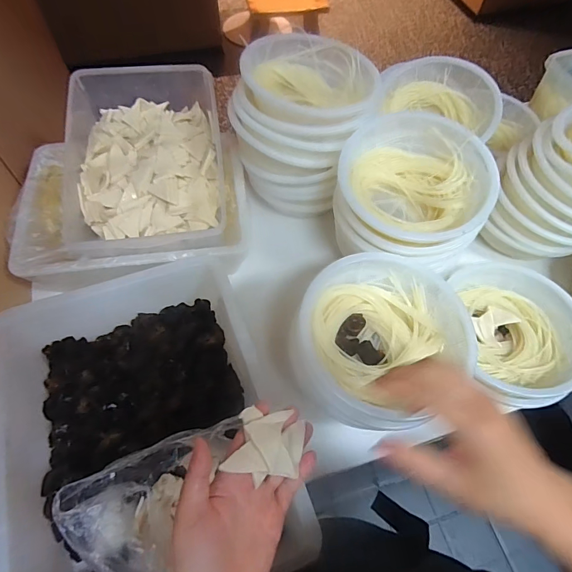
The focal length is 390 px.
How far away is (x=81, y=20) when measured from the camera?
1.72 meters

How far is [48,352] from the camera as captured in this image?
0.49 meters

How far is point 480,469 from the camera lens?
0.24 meters

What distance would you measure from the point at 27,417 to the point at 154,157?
0.36 metres

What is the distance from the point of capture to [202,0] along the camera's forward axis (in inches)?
77.50

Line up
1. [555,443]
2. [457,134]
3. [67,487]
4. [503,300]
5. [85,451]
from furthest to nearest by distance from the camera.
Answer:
1. [555,443]
2. [503,300]
3. [457,134]
4. [85,451]
5. [67,487]

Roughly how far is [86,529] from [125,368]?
0.605 ft

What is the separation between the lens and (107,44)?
183.0cm

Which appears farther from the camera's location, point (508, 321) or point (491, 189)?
point (508, 321)

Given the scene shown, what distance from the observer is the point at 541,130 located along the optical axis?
1.760ft

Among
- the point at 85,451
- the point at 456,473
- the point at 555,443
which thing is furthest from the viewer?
the point at 555,443

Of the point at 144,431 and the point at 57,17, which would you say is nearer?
the point at 144,431

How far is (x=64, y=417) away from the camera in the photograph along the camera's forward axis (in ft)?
1.50

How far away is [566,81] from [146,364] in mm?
819

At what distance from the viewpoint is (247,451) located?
0.31 metres

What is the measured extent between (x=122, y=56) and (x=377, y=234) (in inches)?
78.43

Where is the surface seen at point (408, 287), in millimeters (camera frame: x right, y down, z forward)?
(147, 2, 467)

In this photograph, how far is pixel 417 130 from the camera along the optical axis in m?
0.51

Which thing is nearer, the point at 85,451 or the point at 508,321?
the point at 85,451

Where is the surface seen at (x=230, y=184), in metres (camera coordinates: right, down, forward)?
(-0.085, -0.155, 0.594)

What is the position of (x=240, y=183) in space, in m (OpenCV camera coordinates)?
(-0.069, -0.154, 0.584)

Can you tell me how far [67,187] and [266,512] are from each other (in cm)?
44.9

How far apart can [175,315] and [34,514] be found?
250 mm
